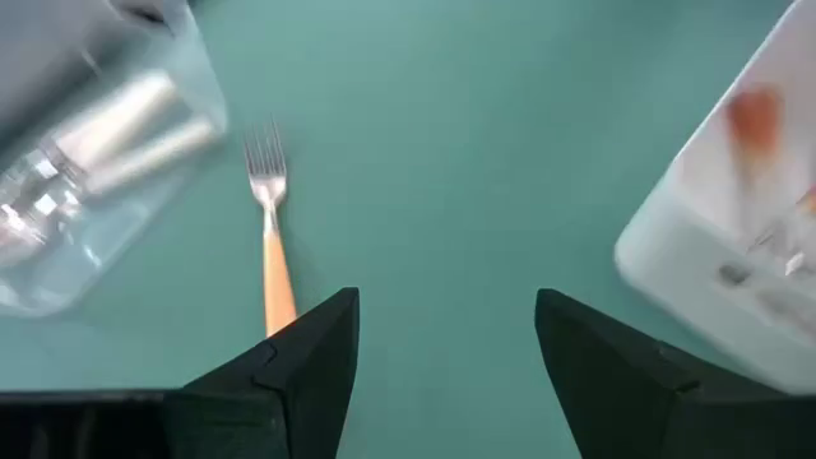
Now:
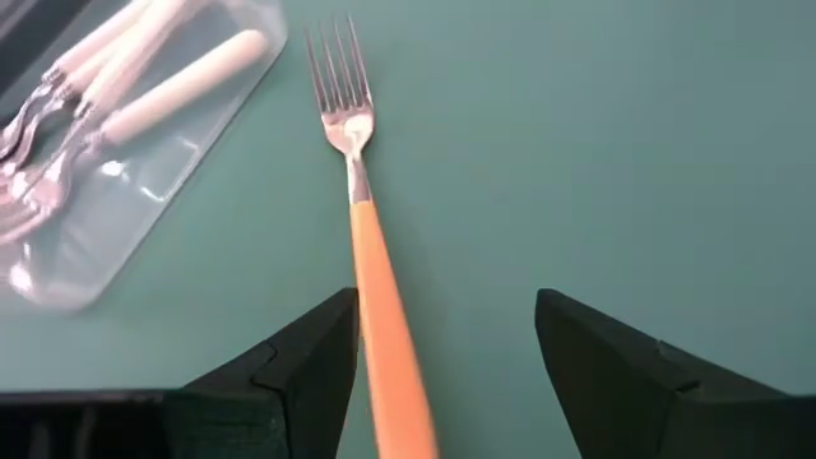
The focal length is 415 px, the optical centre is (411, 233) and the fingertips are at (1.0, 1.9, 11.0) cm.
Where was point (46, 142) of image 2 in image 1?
[39, 196]
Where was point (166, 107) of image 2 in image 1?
[136, 171]
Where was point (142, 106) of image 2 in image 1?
[117, 170]
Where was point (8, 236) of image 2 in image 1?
[7, 261]
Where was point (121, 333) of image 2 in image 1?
[83, 334]
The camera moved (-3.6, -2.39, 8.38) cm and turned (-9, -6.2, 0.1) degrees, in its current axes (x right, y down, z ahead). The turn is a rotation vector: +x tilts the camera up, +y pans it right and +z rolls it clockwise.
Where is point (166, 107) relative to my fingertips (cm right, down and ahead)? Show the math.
Same point in image 1: (136, 171)
Lens distortion: small, but the point shifts too little to triangulate reliably
Depth ≈ 19.2 cm
Right of the camera ≈ -11.5 cm
Down from the camera ≈ -5.9 cm
From the fingertips = (right, down, depth) - fingertips = (-11.5, -5.9, 19.2) - (1.0, 1.9, 11.0) = (-12.5, -7.8, 8.2) cm
Between the fingers? no
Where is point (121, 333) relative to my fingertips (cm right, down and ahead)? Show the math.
Same point in image 1: (83, 334)
Lens distortion: small
With the camera's turn undone = (83, 334) rotated by (9, 6.2, -0.1) degrees = (157, 263)
Shift in y = 263 - 333 = -70 px
Pixels from centre = 263 - 233 = 30 px
Depth = (focal length · move down - pixels from centre · move ahead) / shift = (415 · (-2.39) - 30 · 8.38) / (-70) = (-991.85 - 251.4) / (-70) = -1243.25 / (-70) = 17.8 cm
Right of the camera ≈ -12.7 cm
Down from the camera ≈ 4.3 cm
From the fingertips = (right, down, depth) - fingertips = (-12.7, 4.3, 17.8) - (1.0, 1.9, 11.0) = (-13.7, 2.4, 6.8) cm
Between the fingers? no
